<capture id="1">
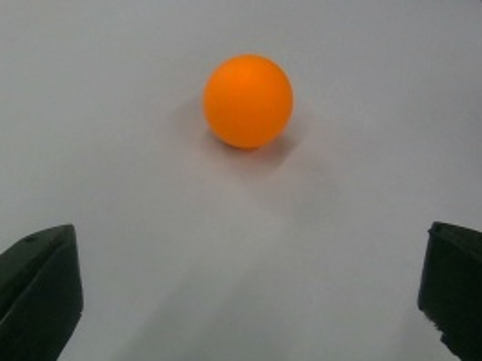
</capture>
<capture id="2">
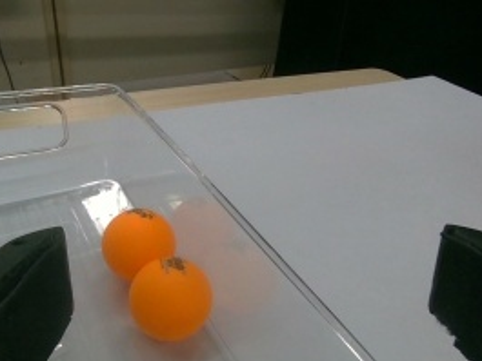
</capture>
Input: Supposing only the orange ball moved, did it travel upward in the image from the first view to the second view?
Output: no
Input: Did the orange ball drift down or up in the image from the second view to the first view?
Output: up
